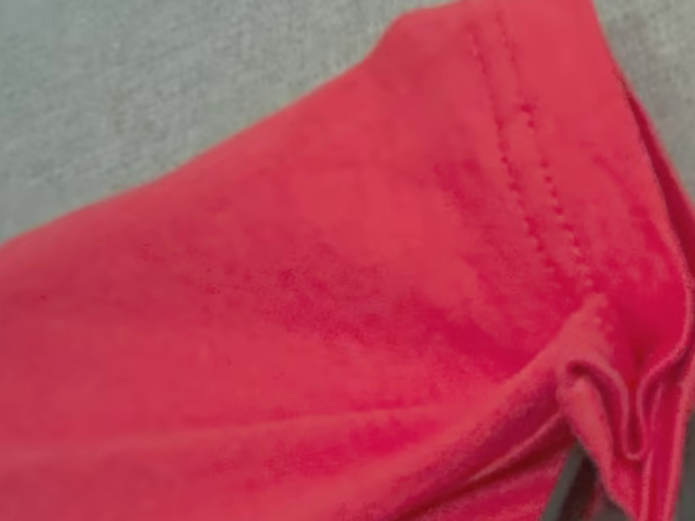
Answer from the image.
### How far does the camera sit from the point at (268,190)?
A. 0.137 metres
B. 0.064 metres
A. 0.137 metres

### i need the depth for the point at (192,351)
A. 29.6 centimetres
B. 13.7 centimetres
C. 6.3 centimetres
B. 13.7 centimetres

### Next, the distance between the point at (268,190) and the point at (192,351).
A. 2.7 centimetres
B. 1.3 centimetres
A. 2.7 centimetres

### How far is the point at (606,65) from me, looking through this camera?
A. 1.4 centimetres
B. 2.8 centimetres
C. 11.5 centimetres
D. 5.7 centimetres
C. 11.5 centimetres

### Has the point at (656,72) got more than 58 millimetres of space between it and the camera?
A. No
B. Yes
B. Yes

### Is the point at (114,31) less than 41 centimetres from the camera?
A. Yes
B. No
A. Yes

